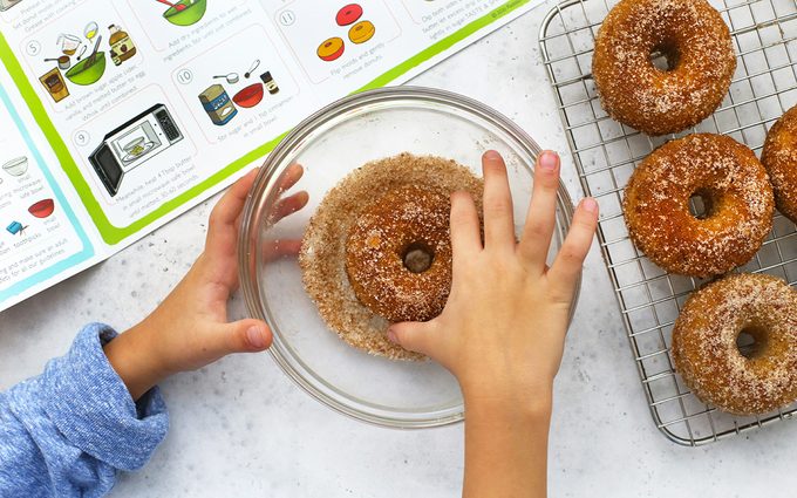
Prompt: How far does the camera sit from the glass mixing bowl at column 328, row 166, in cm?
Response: It's 63.5 cm away.

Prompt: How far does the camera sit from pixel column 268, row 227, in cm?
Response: It's 63.0 cm away.

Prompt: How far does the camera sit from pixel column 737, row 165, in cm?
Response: It's 62.1 cm away.

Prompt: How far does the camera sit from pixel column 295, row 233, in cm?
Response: It's 63.2 cm away.

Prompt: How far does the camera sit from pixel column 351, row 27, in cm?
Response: It's 66.3 cm away.

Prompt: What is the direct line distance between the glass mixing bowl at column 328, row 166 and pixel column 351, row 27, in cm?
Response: Best guess: 8.8 cm.

